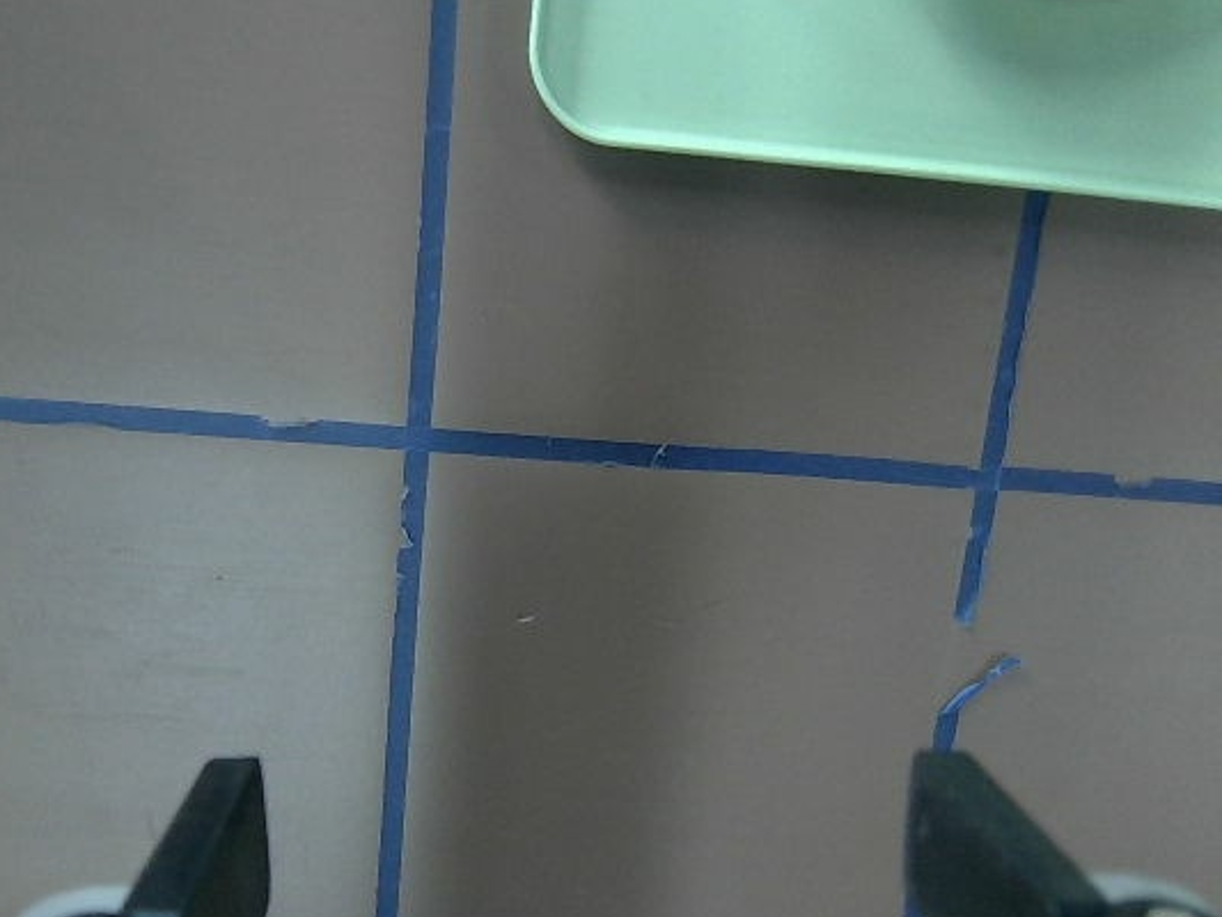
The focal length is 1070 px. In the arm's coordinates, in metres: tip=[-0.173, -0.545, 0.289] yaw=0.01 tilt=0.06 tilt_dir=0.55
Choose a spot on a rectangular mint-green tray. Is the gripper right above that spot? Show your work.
Rectangular mint-green tray: pixel (943, 79)
Spot straight below the gripper: (512, 499)
Error right in the picture ≈ 0.169 m
Error up in the picture ≈ 0.159 m
Picture right, in the arm's axes = (cos(yaw), sin(yaw)) = (cos(0.01), sin(0.01)) = (1.000, 0.010)
Picture up, in the arm's axes = (-sin(yaw), cos(yaw)) = (-0.010, 1.000)
Move = error right * picture right + error up * picture up = 0.169 * (1.000, 0.010) + 0.159 * (-0.010, 1.000) = (0.167, 0.161) m
New position = tip + move = (-0.173, -0.545) + (0.167, 0.161) = (-0.006, -0.384) m
Distance to move = sqrt(0.167^2 + 0.161^2) = 0.232 m
Lined up (within 0.02 m)? 0.232 >= 0.02, so no
